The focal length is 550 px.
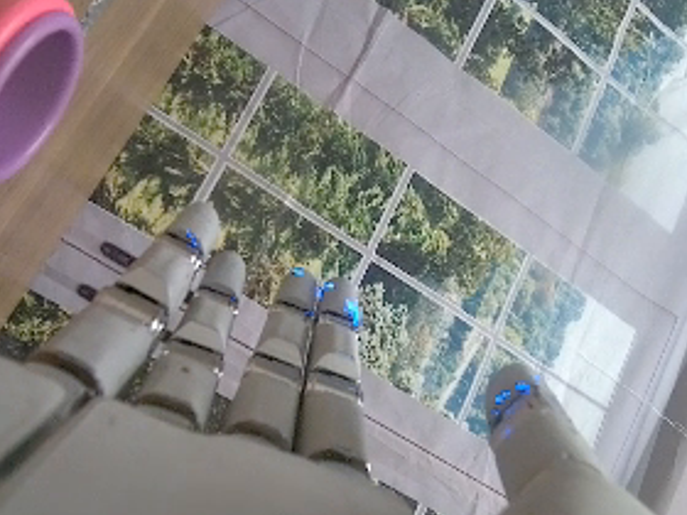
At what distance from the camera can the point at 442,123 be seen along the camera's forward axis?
0.71m

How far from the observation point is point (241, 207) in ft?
2.01

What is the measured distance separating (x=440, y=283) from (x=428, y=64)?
25.4cm

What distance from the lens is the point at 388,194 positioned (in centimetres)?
67.0

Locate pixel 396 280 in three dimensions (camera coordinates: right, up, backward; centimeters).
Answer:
(6.3, -2.9, -65.9)

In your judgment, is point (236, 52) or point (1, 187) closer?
point (1, 187)

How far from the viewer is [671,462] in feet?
2.41

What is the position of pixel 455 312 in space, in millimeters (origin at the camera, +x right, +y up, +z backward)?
(137, -66, -679)

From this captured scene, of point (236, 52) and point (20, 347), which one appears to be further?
point (236, 52)

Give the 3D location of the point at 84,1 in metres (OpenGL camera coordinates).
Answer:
(-0.144, 0.130, -0.314)

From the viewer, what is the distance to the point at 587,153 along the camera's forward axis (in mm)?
770

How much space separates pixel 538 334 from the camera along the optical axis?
0.71 metres

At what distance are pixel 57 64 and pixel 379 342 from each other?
1.598 feet

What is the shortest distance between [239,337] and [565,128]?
1.668 feet

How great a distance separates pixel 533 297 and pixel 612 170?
0.21 metres

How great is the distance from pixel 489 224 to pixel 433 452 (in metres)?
0.27

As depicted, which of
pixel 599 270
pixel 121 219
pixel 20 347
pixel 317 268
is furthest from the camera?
pixel 599 270

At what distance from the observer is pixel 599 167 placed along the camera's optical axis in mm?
774

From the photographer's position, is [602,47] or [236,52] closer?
[236,52]

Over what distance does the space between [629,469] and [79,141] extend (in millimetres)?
750

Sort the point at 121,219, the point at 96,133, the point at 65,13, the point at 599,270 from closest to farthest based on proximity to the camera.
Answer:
1. the point at 65,13
2. the point at 96,133
3. the point at 121,219
4. the point at 599,270

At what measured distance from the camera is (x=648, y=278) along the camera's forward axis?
0.78m

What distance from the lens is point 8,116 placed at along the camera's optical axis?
198mm
